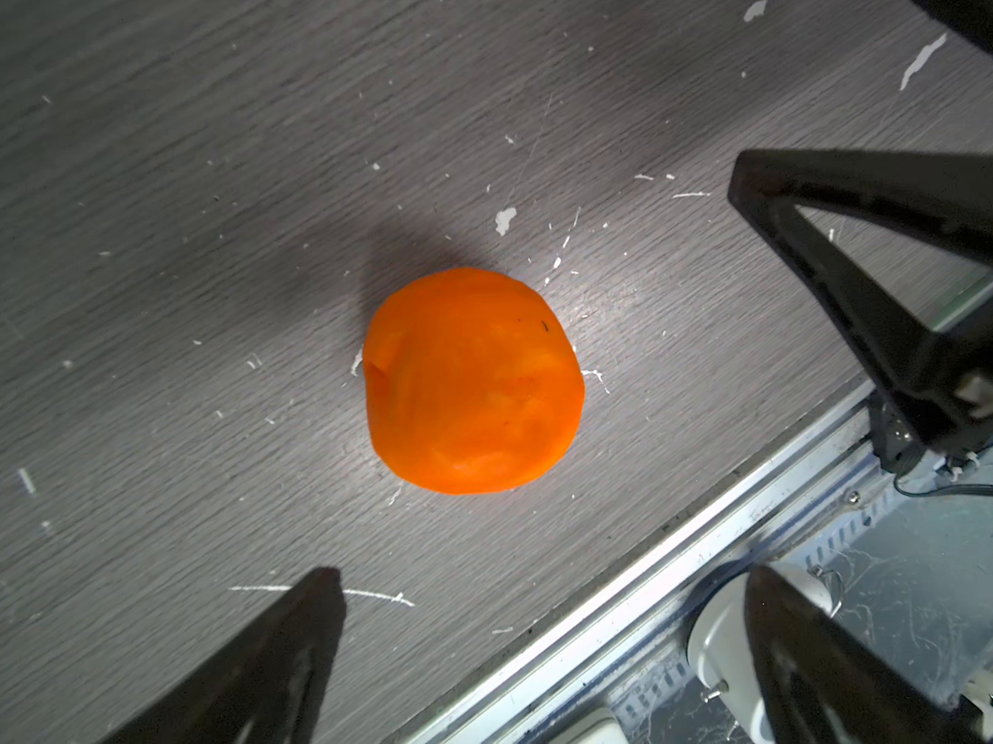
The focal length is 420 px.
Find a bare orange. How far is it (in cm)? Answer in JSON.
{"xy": [474, 380], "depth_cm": 11.0}
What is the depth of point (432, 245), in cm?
15.9
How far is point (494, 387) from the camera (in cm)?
11.2
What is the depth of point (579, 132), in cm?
16.5
